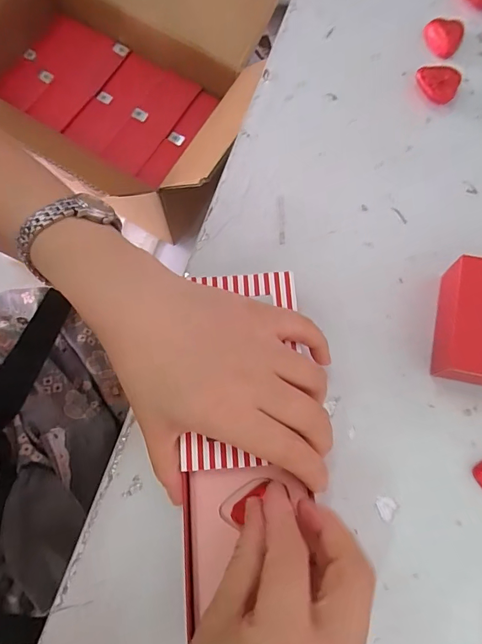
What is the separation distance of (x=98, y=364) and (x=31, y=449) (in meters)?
0.127

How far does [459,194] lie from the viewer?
31.6 centimetres

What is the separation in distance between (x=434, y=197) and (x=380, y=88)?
0.100 metres

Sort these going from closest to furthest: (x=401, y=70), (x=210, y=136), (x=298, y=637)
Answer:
(x=298, y=637)
(x=401, y=70)
(x=210, y=136)

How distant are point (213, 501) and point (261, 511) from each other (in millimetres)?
41

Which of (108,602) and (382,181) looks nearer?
(108,602)

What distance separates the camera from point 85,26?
71.7 centimetres

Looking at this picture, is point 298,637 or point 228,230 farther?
point 228,230

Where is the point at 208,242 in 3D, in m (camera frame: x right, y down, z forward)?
(-0.024, -0.058, 0.302)

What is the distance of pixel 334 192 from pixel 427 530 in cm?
24.1

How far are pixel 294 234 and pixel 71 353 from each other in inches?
11.52

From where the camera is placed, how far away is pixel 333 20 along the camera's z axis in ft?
1.122

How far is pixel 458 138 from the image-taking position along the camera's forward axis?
32.6 centimetres

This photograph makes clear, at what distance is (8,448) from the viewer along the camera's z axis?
1.152 ft

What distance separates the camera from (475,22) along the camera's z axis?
0.345m

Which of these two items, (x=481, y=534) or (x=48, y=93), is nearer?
(x=481, y=534)

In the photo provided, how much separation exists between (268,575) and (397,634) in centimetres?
13.6

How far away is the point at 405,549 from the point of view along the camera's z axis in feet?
0.862

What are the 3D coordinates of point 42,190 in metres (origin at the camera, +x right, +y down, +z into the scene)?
(-0.119, -0.079, 0.248)

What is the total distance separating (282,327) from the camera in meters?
0.237

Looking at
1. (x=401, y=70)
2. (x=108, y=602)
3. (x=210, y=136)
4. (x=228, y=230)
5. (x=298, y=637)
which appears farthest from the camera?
(x=210, y=136)

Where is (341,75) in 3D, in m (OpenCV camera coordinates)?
(0.081, -0.198, 0.333)

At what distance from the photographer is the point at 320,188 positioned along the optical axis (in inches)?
12.35
